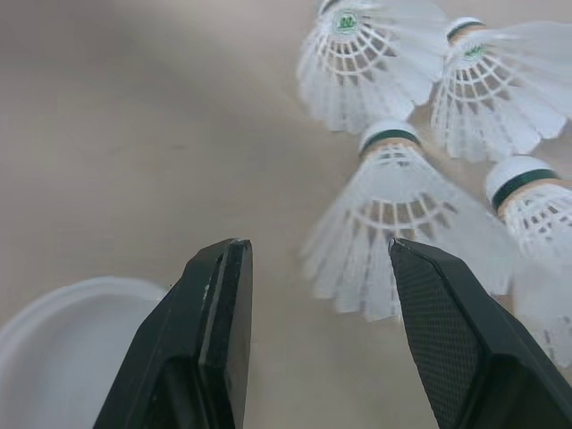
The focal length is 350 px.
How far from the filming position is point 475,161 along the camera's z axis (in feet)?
0.601

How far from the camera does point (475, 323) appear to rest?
0.061 metres

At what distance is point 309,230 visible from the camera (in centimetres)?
13.4

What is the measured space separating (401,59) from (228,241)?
0.487ft

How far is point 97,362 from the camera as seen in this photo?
0.103 m

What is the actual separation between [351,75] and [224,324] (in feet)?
0.509

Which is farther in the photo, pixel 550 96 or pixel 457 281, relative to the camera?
pixel 550 96

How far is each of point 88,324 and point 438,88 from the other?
0.188 meters

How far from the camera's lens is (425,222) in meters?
0.153

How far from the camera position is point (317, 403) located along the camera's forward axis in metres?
0.097

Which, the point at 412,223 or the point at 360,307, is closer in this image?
the point at 360,307

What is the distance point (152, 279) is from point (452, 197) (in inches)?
5.09

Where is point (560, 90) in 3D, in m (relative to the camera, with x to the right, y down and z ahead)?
(0.145, -0.067, 0.181)

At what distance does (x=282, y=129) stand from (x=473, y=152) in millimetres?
106

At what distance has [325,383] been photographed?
0.328ft

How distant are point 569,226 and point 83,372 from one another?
18.1 centimetres

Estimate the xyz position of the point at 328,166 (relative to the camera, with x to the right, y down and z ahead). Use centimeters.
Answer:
(1.8, -2.2, 14.9)

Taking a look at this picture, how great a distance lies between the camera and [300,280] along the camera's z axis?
0.121 meters

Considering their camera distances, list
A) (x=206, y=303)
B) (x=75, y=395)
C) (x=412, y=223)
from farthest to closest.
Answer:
(x=412, y=223) → (x=75, y=395) → (x=206, y=303)

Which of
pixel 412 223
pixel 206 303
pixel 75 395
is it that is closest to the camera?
pixel 206 303

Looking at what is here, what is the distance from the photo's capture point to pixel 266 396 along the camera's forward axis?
0.327 ft

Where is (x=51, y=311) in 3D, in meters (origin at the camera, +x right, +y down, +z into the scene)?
(-0.073, 0.029, 0.108)
